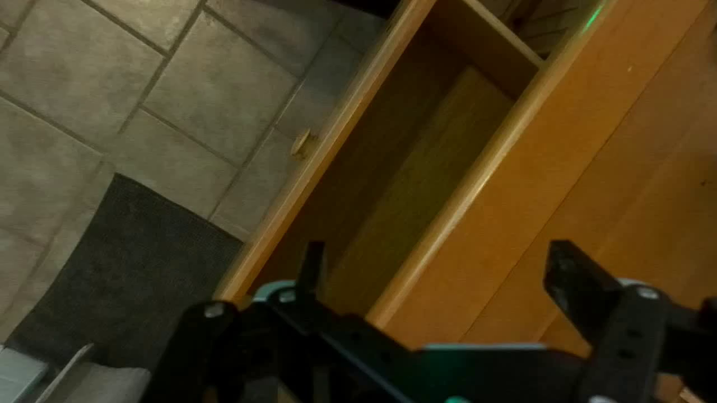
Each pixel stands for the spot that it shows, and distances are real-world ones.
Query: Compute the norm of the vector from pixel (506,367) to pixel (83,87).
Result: 126.9 cm
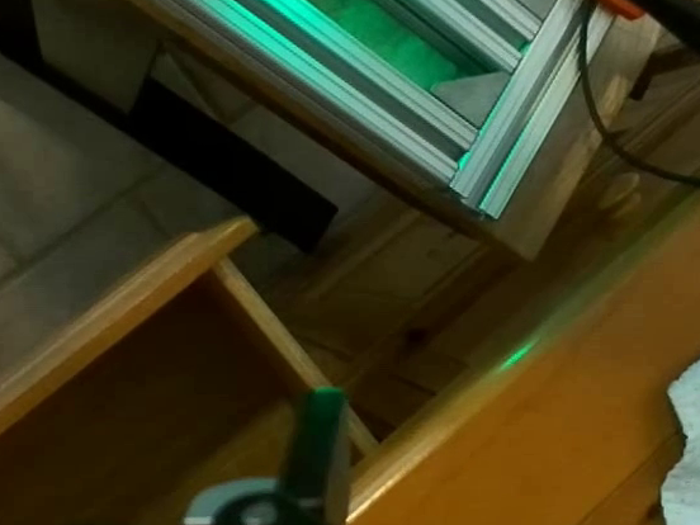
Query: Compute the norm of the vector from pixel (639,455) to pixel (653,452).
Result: 0.8 cm
